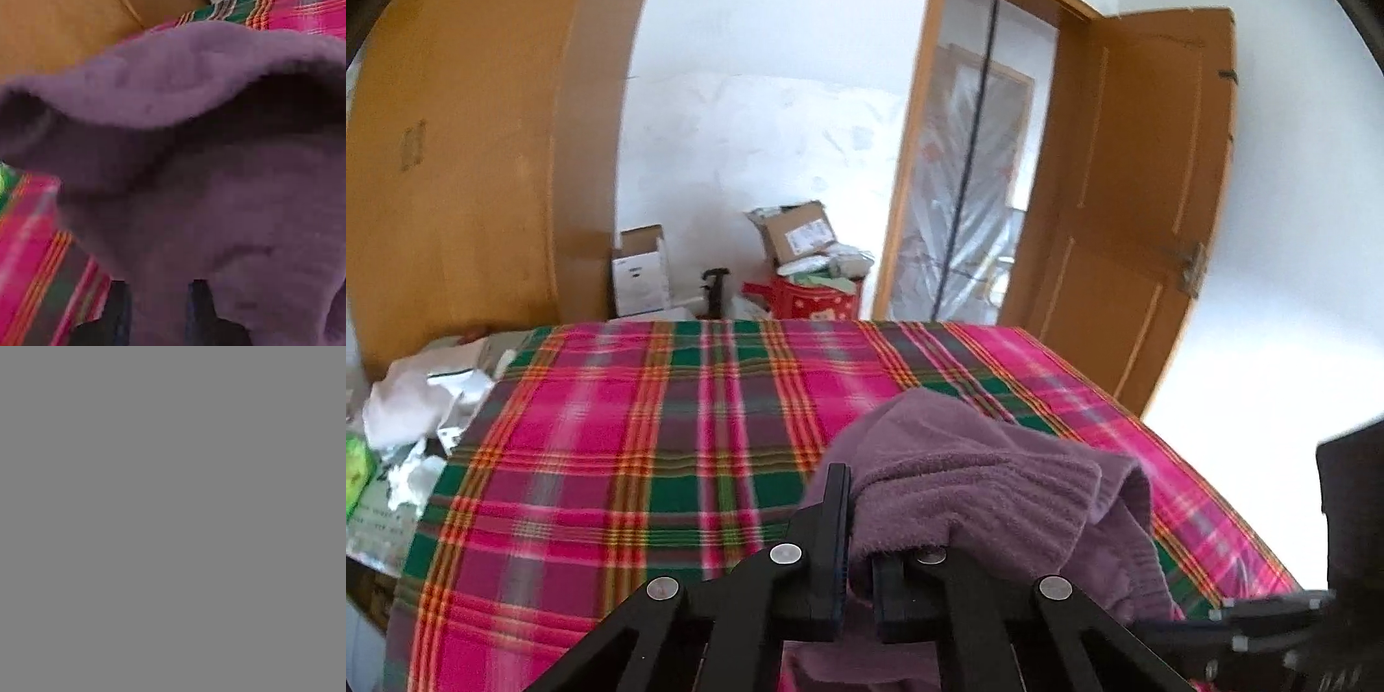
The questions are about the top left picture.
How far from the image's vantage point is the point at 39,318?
10.92 inches

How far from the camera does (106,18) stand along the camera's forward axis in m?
0.980

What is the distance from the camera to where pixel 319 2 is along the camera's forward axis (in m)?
0.384

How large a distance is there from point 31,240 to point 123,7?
2.532 ft

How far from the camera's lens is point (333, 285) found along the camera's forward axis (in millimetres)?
113

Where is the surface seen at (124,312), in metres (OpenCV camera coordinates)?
(-0.014, 0.040, 0.103)

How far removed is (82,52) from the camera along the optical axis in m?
1.090

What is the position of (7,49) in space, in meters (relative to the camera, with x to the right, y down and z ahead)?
(-0.559, -0.427, 1.165)

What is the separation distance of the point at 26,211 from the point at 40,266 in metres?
0.108

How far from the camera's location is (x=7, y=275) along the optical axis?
1.137 feet

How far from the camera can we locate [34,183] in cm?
45.0

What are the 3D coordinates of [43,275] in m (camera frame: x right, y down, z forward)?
(-0.114, 0.090, 0.313)

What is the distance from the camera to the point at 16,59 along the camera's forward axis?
3.904ft

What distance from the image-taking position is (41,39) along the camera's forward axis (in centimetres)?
109.2
